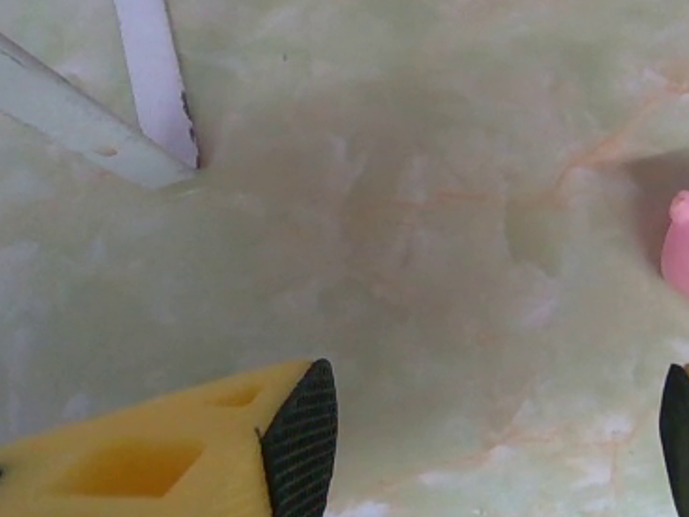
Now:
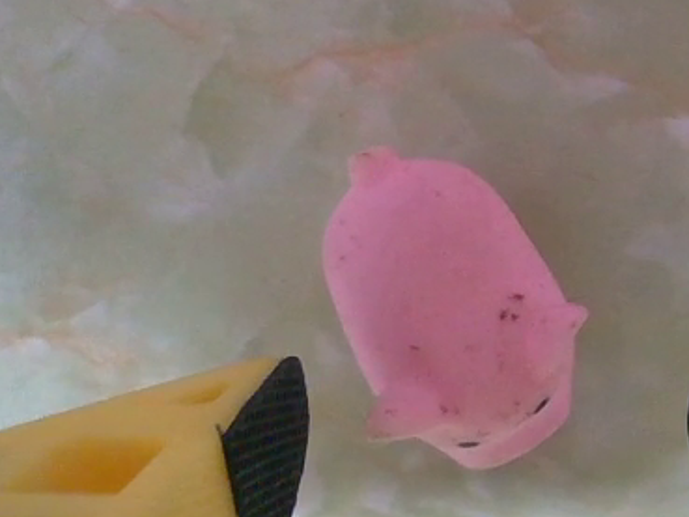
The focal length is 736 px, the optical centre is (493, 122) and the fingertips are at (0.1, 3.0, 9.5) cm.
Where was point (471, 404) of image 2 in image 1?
out of view
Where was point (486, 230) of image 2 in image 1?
out of view
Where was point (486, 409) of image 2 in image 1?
out of view
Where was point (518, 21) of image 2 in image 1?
[674, 84]
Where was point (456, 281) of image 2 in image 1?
out of view
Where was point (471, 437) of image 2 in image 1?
out of view
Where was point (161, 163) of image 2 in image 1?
[511, 288]
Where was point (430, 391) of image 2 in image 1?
out of view
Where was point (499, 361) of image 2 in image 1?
out of view
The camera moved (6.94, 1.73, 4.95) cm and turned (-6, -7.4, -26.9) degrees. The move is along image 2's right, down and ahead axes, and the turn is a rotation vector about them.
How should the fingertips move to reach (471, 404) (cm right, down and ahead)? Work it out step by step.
Same point in image 1: out of view, so can't triangulate
Depth ~ 9.7 cm
Right of the camera = (x - centre x) * depth / focal length = (471 - 493) * 9.7 / 736 = -0.3 cm
Down from the camera = (y - centre y) * depth / focal length = (404 - 122) * 9.7 / 736 = 3.7 cm
Offset = (right, down, depth) - fingertips = (-0.3, 3.7, 9.7) - (0.1, 3.0, 9.5) = (-0.4, 0.7, 0.2) cm
If I closed now, would that point be between the fingertips? yes
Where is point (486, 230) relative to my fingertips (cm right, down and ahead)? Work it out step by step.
Same point in image 1: out of view, so can't triangulate
Depth ~ 10.4 cm
Right of the camera = (x - centre x) * depth / focal length = (486 - 493) * 10.4 / 736 = -0.1 cm
Down from the camera = (y - centre y) * depth / focal length = (230 - 122) * 10.4 / 736 = 1.5 cm
Offset = (right, down, depth) - fingertips = (-0.1, 1.5, 10.4) - (0.1, 3.0, 9.5) = (-0.2, -1.5, 0.9) cm
If I closed now, would that point be between the fingertips? maybe
